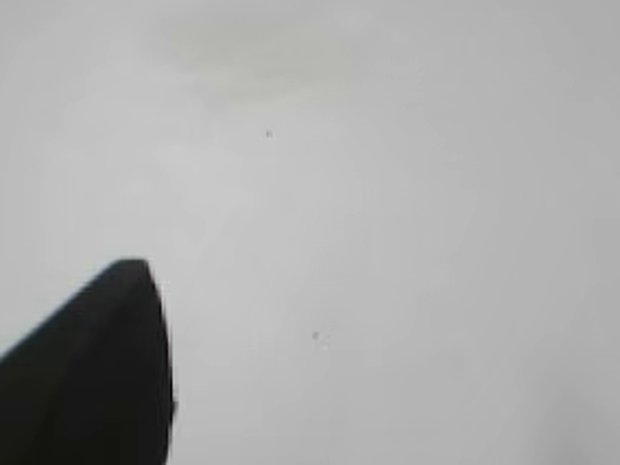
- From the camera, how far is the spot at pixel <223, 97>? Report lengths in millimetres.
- 330 millimeters
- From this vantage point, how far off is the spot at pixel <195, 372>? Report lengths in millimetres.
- 317 millimeters
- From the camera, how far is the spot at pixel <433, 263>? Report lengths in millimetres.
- 312 millimeters
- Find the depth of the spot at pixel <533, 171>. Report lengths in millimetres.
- 312 millimeters
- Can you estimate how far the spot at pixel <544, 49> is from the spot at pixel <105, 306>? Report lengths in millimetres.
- 235 millimeters
